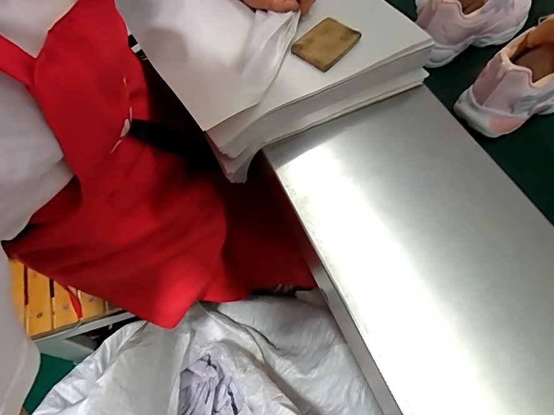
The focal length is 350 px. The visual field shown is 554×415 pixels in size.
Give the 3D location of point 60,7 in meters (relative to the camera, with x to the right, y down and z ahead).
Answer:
(-0.148, -0.137, 0.238)

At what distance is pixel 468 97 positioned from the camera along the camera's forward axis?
1.431ft

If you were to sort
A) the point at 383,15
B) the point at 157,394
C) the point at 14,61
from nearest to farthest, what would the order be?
the point at 14,61
the point at 383,15
the point at 157,394

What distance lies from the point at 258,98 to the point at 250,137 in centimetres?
4.5

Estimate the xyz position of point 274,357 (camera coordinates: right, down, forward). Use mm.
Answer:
(-5, 273, 632)

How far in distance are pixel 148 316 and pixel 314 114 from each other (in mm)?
341

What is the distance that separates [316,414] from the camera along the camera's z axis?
0.59m

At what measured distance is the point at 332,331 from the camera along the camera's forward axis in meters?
0.66

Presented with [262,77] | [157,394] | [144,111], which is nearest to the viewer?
[262,77]

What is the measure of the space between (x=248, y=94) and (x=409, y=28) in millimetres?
240

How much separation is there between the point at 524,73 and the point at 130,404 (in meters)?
0.71

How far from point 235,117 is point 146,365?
18.25 inches

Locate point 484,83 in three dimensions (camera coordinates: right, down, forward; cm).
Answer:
(25.0, -14.9, 41.8)

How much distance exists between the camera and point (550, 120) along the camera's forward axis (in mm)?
980

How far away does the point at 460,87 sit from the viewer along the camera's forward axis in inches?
22.82

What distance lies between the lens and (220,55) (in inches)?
14.87

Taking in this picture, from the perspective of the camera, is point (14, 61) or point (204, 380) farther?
point (204, 380)

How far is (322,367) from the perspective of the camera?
0.61 meters

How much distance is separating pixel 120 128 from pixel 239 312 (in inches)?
19.61

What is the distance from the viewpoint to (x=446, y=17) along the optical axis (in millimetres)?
459

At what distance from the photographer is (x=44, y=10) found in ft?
0.73

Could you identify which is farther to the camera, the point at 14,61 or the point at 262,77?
the point at 262,77

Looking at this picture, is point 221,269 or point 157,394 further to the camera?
point 157,394
